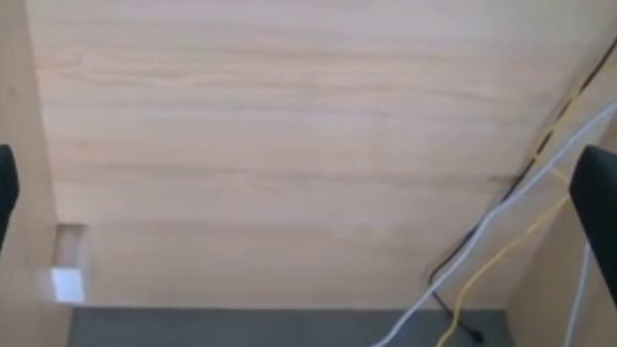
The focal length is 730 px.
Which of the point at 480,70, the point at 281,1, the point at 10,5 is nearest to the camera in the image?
the point at 10,5

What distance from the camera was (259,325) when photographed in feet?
3.542

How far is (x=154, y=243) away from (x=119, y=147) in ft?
0.586

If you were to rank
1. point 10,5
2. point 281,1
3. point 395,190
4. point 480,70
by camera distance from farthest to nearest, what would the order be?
point 395,190 > point 480,70 > point 281,1 > point 10,5

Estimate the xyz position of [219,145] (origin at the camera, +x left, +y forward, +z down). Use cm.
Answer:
(10.9, 87.2, -3.0)

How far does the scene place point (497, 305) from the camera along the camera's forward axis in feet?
3.826

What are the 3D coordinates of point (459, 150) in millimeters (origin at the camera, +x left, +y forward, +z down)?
(-185, 934, -26)

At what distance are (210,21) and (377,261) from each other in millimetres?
468

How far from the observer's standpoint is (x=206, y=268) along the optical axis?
1.031 metres

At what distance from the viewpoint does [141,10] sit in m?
0.733

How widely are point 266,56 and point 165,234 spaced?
1.013 feet

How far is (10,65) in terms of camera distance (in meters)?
0.657

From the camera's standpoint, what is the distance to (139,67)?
77.9cm

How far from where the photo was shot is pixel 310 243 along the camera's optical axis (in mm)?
1021

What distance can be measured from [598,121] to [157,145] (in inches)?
20.84

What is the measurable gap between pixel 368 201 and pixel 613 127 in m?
0.307

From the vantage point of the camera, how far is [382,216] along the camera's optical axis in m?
1.002

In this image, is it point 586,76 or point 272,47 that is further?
point 586,76

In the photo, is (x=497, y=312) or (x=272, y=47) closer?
(x=272, y=47)

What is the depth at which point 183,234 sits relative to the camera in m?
0.976

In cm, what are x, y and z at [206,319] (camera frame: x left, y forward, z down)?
(15.4, 107.2, 22.0)

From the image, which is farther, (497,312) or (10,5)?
(497,312)

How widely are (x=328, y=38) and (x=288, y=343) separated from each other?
1.591 ft
